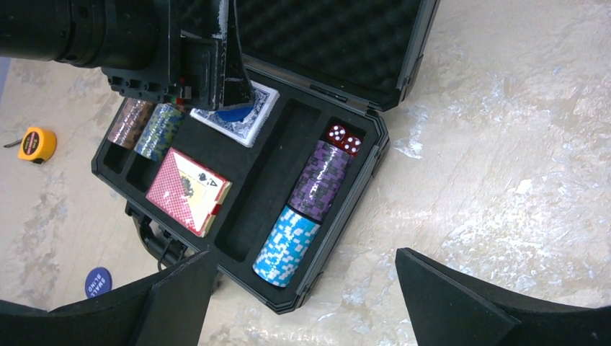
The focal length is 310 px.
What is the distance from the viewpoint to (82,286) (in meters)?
0.447

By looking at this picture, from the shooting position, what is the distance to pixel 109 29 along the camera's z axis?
0.185 m

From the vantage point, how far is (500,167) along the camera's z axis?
29.9 cm

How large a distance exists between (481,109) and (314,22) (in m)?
0.188

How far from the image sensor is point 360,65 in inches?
11.84

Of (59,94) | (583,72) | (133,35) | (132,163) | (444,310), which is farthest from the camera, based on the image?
(59,94)

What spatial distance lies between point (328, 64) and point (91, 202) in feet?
1.350

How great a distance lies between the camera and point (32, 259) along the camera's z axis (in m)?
0.490

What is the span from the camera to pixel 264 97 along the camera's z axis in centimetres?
32.9

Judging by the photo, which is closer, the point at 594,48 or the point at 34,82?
the point at 594,48

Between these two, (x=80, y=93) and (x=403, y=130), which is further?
(x=80, y=93)

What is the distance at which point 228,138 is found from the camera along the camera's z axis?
340mm

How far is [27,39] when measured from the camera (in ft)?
0.516

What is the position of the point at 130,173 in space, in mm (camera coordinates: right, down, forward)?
(-225, -5, 388)

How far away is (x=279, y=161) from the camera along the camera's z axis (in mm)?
342

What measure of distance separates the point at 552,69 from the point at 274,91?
27.4 cm

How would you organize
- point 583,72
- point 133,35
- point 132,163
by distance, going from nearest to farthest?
point 133,35, point 583,72, point 132,163

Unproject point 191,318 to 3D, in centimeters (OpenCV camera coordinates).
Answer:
(-4.3, 5.1, 11.2)

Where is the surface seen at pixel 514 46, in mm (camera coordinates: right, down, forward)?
(206, -133, 314)

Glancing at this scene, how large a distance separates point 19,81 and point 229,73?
594mm

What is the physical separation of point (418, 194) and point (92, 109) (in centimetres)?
51.8

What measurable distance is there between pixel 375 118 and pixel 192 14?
0.174 metres
